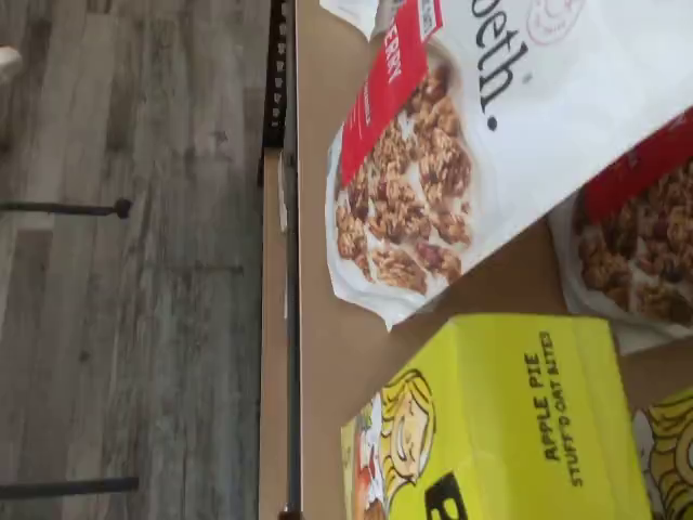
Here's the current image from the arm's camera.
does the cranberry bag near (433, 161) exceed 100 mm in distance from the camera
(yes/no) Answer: yes
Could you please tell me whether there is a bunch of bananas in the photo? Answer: No, there are no bananas in the photo.
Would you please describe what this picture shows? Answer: Seen at an angle, white and red granola bags and yellow-green boxes of oat bites sit on a brown surface, with a grey wood-look floor to the left.
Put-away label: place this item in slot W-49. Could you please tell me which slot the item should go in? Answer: Slot W-49
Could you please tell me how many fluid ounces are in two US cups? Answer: 16 fluid ounces
